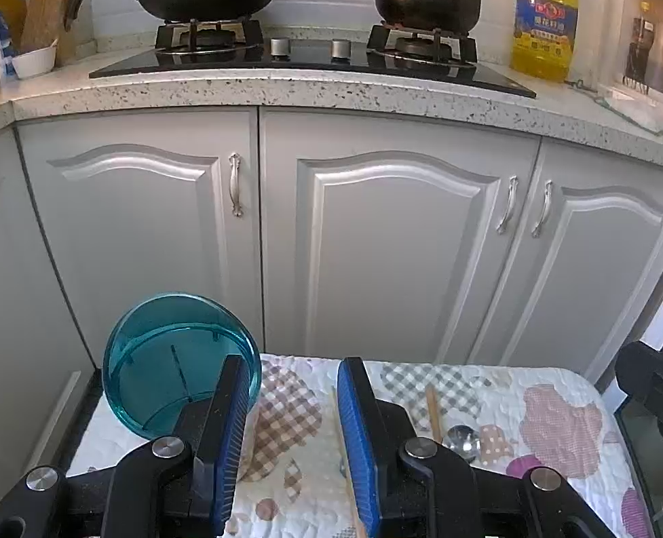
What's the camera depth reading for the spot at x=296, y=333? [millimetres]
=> about 844 mm
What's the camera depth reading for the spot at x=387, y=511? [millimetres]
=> about 69 mm
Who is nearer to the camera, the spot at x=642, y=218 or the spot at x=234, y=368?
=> the spot at x=234, y=368
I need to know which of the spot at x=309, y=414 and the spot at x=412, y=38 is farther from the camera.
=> the spot at x=412, y=38
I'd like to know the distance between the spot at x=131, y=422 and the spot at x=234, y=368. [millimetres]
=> about 196 mm
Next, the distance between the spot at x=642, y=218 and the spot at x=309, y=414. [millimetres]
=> about 742 mm
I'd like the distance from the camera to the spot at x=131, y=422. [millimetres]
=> about 255 mm
